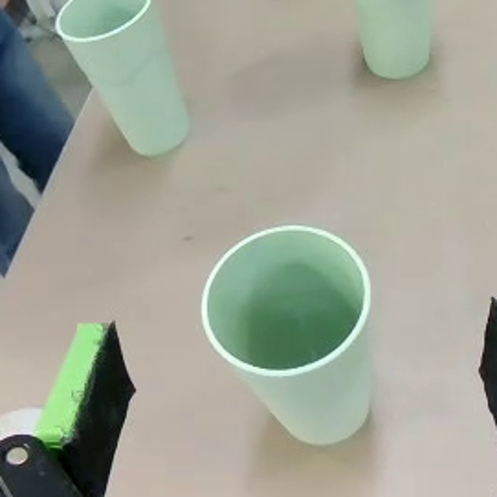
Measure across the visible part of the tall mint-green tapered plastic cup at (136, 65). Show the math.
Physical size ≈ 7.6 cm
Opposite edges: (89, 80), (170, 56)
Apparent size = √((170 − 89)² + (80 − 56)²) = 84 px
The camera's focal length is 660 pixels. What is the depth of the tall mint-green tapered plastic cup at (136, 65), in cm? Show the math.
Depth = focal length × physical size / apparent size = 660 × 7.6 / 84 = 59.7 cm
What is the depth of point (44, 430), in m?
0.100
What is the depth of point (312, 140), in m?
0.625
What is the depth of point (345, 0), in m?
0.758
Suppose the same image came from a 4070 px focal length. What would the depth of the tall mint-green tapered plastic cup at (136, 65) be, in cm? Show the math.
Depth = focal length × physical size / apparent size = 4070 × 7.6 / 84 = 368.2 cm
